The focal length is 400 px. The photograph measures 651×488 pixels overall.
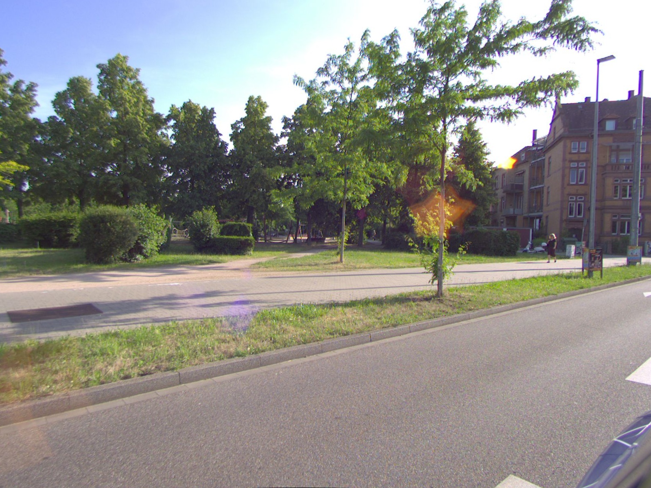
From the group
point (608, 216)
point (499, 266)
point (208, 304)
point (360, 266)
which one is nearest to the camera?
point (208, 304)

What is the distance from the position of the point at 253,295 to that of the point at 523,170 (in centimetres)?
6687

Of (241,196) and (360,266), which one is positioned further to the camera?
(241,196)

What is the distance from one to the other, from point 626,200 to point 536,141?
2561cm

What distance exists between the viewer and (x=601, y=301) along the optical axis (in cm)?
1096

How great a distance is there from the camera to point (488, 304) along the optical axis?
9087 millimetres

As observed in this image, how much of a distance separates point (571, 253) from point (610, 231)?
66.8 ft

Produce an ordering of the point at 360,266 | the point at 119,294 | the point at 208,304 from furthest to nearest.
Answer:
1. the point at 360,266
2. the point at 119,294
3. the point at 208,304

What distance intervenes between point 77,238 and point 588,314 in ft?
50.5

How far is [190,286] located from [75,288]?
2396mm

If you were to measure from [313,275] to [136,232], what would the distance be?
23.7 feet

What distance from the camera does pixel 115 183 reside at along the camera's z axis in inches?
1068

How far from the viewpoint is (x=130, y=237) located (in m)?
14.4

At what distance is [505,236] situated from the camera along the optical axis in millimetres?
29822

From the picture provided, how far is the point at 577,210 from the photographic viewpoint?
47644mm

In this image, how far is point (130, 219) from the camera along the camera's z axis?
576 inches

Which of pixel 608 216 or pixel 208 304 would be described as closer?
pixel 208 304

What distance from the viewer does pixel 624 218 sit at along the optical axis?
44757 millimetres

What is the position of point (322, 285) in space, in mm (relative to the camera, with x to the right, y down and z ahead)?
(-91, 1043, 10675)

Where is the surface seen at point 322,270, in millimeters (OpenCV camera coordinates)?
(-144, 900, 14492)

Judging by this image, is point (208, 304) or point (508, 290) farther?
point (508, 290)

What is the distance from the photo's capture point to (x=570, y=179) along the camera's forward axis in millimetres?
47550

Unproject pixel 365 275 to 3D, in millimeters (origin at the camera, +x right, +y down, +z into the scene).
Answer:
(1254, 979, 12975)
